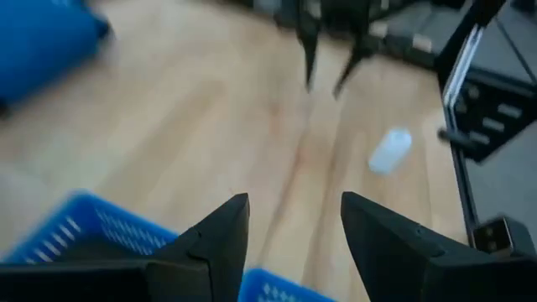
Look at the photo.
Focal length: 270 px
Given the gripper's current pointing direction, how far ahead of the fingertips is the white bottle @ [392, 150] (cm)? Tell me briefly. -> Approx. 21.9 centimeters.
If I wanted my jaws lined up with the white bottle @ [392, 150], how far would I slide sideways (cm)? Tell me briefly. -> Estimate: 13.9 centimeters to the right.
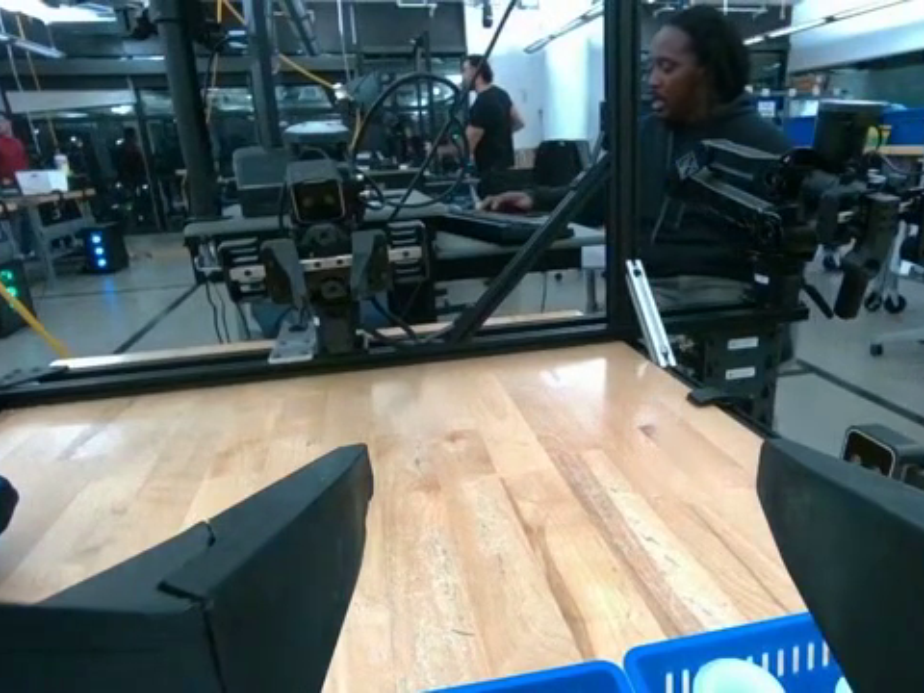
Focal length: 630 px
Given the gripper's current pointing direction, how far ahead of the fingertips is the blue tray @ [782, 643] (cm)? Tell me briefly. -> Approx. 10.8 centimeters.
If I wanted my jaws lined up with the blue tray @ [782, 643], how far would I slide sideways (cm)? Tell me briefly. -> Estimate: 10.5 centimeters to the right.
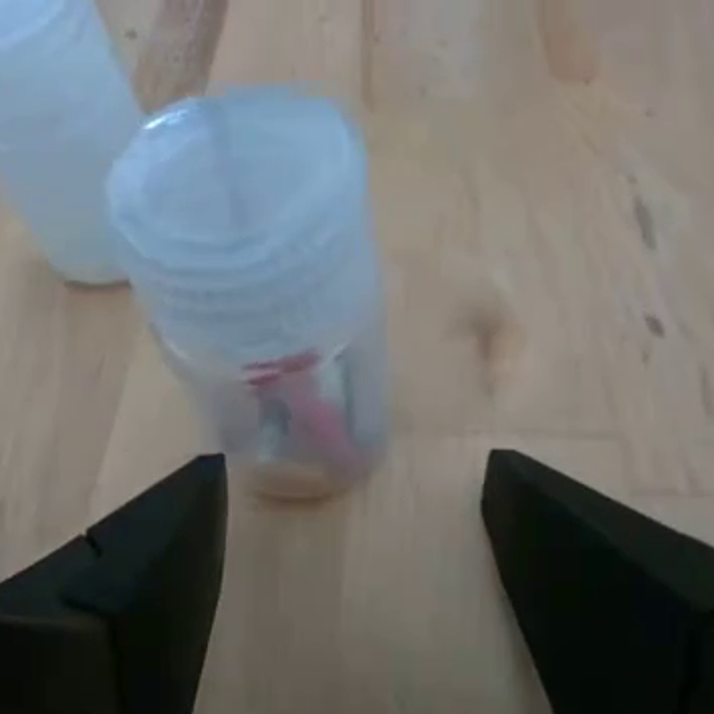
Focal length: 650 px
Given the gripper's current pointing direction, how far ahead of the fingertips is the small white bottle @ [19, 61] (cm)? Tell me briefly. -> Approx. 2.3 centimeters.
If I wanted my jaws lined up with the small white bottle @ [19, 61], how far would I slide sideways (cm)? Tell me briefly. -> Estimate: 5.7 centimeters to the left.
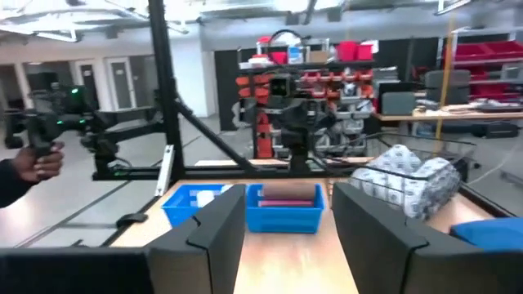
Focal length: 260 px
Given the gripper's current pointing direction, how far ahead of the fingertips is the brown roll @ [292, 191] (cm)? Tell me briefly. -> Approx. 36.6 centimeters.
If I wanted my jaws lined up with the brown roll @ [292, 191], how far would I slide sideways (cm)? Tell me briefly. -> Estimate: 4.8 centimeters to the right.
